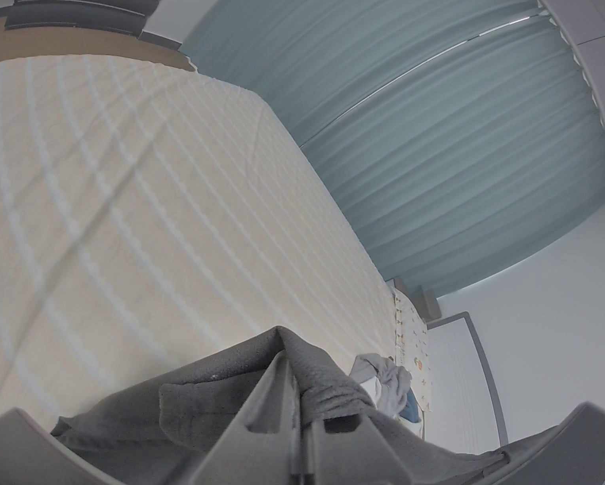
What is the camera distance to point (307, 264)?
0.65m

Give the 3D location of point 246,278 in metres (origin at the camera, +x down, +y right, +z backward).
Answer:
(0.076, -0.119, -0.427)

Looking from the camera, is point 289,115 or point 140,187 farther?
point 289,115

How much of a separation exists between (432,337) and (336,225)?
3.690 ft

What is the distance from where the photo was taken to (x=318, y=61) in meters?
1.19

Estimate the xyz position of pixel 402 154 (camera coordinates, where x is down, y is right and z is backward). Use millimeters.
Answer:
(-611, 696, -1292)

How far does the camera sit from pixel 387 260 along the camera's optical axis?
164.9 cm

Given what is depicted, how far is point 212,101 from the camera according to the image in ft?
2.07

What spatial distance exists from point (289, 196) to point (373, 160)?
922 millimetres

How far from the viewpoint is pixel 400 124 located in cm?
121.4

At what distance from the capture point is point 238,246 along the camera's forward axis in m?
0.45

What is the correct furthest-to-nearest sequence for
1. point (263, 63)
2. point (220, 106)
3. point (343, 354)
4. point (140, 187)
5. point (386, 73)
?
point (263, 63)
point (386, 73)
point (220, 106)
point (343, 354)
point (140, 187)

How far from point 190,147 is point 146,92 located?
0.697 ft

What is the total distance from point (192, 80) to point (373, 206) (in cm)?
136.0

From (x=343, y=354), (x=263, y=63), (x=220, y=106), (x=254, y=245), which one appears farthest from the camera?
(x=263, y=63)

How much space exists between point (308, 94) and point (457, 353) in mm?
2051

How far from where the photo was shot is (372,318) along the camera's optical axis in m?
0.89

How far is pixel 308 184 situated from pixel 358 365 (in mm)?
808

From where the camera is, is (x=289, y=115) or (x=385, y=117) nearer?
(x=385, y=117)

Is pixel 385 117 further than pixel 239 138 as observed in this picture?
Yes

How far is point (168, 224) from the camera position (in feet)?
1.08

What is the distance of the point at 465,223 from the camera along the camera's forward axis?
1.31 m

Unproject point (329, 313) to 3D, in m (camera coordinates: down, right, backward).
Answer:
(0.222, 0.085, -0.624)
